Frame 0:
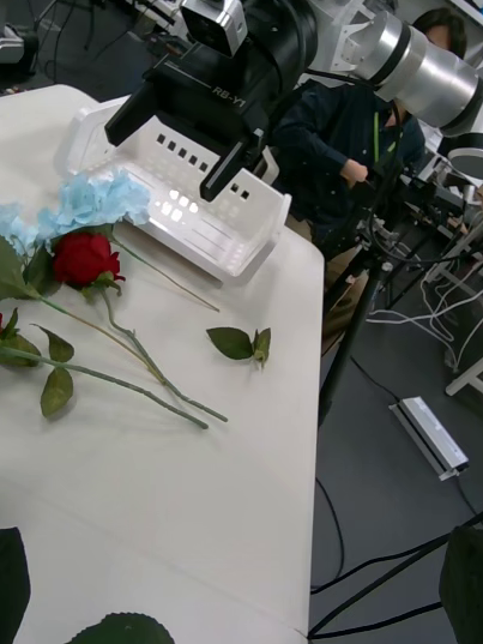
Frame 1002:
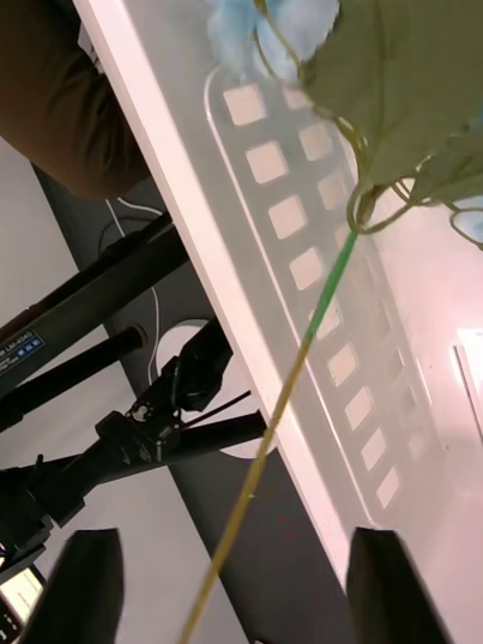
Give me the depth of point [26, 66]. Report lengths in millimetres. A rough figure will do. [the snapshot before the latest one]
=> 2255 millimetres.
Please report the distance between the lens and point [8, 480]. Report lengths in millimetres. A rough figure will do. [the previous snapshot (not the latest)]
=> 397 millimetres.
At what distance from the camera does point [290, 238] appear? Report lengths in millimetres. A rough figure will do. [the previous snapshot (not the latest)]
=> 1123 millimetres.
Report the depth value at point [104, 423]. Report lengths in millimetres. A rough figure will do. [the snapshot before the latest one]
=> 487 millimetres.
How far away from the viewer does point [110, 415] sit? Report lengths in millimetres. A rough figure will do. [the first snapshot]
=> 497 millimetres.
